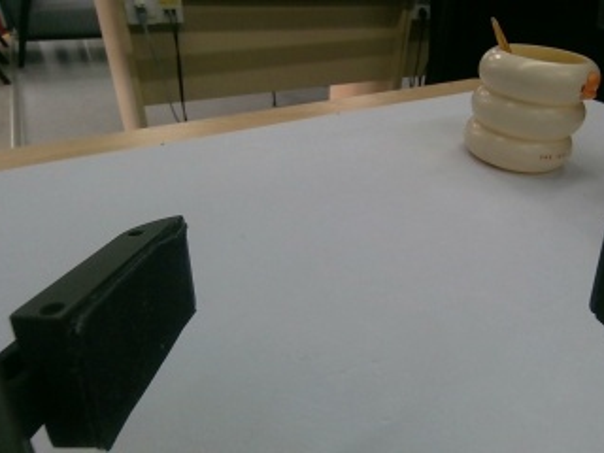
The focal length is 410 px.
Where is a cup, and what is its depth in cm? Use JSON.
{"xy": [538, 80], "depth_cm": 33.7}
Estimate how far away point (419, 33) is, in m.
1.927
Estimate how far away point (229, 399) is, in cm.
18.2
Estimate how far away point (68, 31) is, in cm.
313.2
